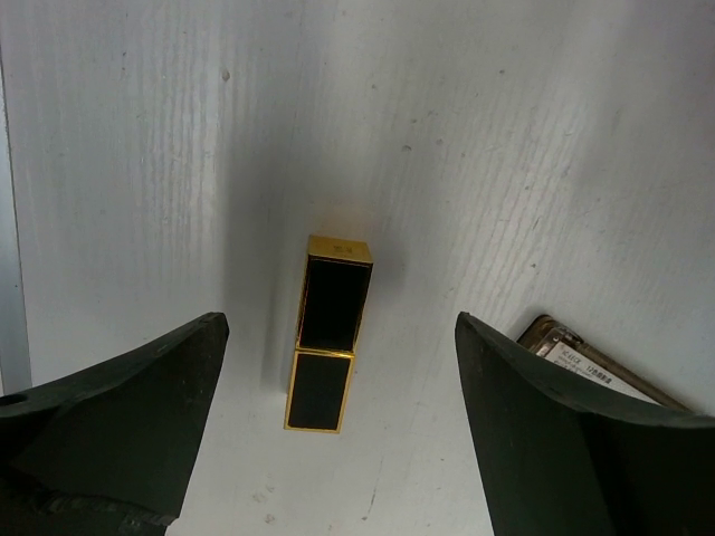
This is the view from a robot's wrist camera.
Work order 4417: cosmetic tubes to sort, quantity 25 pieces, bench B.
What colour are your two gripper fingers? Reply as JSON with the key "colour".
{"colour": "black"}

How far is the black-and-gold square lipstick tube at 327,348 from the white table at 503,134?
about 10.0 centimetres

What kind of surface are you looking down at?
A white wood-grain surface

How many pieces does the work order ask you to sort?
25 pieces

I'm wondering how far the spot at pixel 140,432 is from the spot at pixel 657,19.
about 19.8 centimetres

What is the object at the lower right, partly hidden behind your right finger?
A flat metallic device with a printed barcode label

